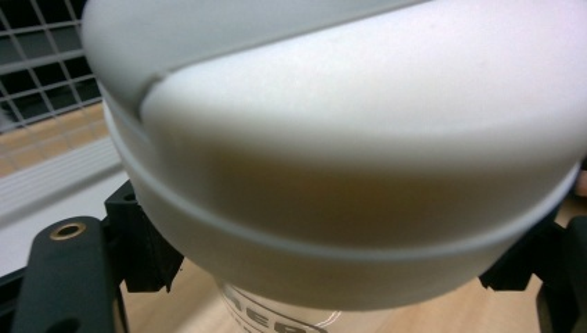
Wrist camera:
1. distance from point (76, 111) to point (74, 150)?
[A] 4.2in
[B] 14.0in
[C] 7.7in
A
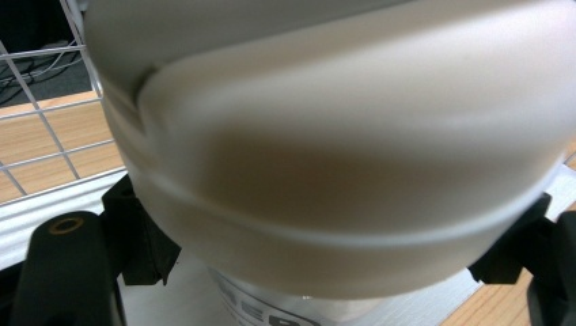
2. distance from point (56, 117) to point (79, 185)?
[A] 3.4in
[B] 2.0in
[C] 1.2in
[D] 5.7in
A
